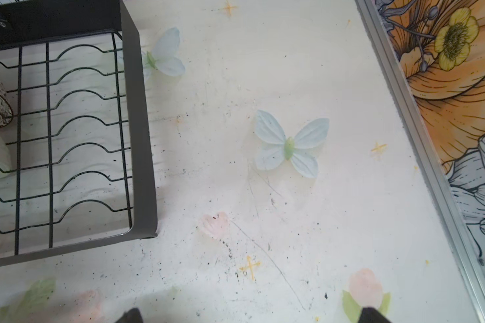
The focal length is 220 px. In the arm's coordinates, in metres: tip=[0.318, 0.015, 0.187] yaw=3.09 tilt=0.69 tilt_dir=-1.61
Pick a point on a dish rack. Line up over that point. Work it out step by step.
Dish rack: at (57, 46)
Where the gripper would land: (251, 273)
Offset right in the image ≈ -0.266 m
Offset up in the image ≈ 0.285 m
Image right, in the arm's axes = (cos(yaw), sin(yaw)) = (cos(3.09), sin(3.09)) = (-0.999, 0.052)
Image up, in the arm's axes = (-sin(yaw), cos(yaw)) = (-0.052, -0.999)
Move = offset right × image right + offset up × image up = -0.266 × (-0.999, 0.052) + 0.285 × (-0.052, -0.999) = (0.251, -0.299) m
Goal = tip + move = (0.318, 0.015) + (0.251, -0.299) = (0.569, -0.284) m
Length of the move = √(0.251² + (-0.299)²) = 0.390 m
Already lined up (within 0.02 m)? 0.390 ≥ 0.02, so no
